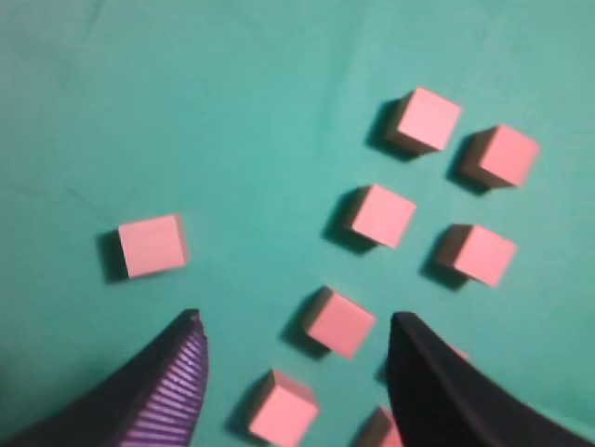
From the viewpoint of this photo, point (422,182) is 12.4 in away.
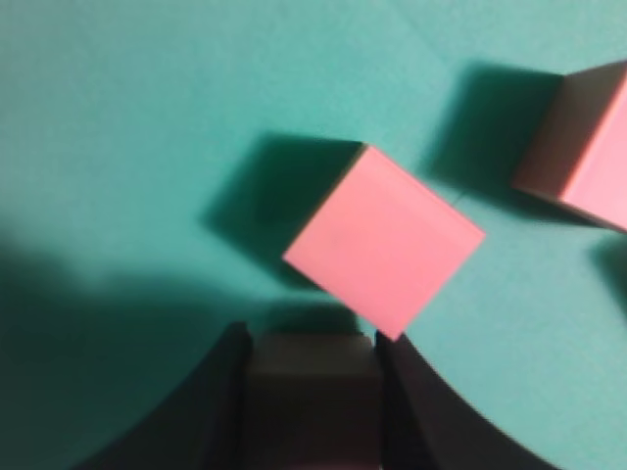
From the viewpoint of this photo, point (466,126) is 4.9 in away.
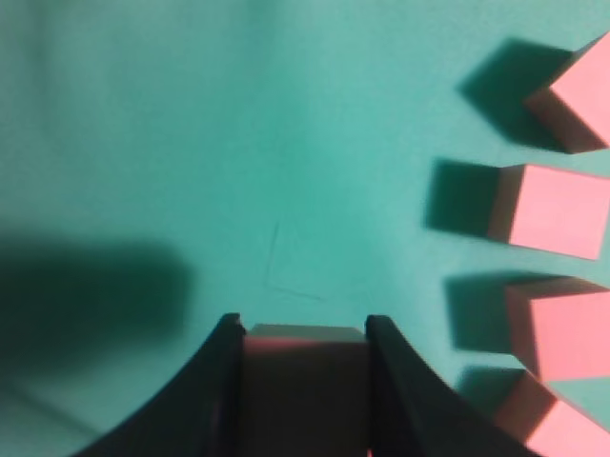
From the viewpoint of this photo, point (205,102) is 8.6 in away.
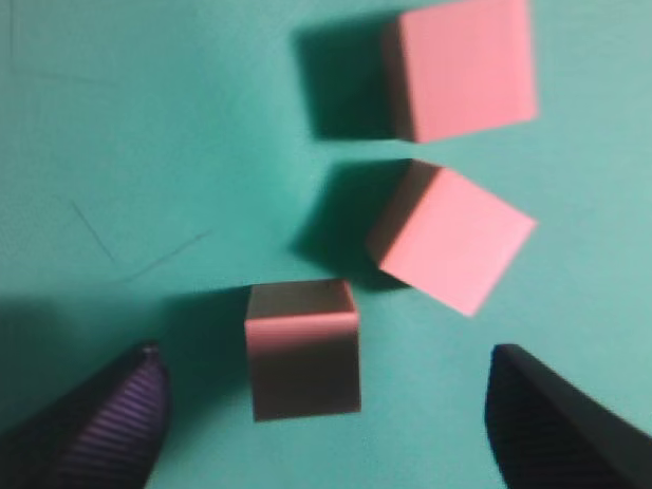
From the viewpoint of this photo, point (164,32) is 6.2 in away.
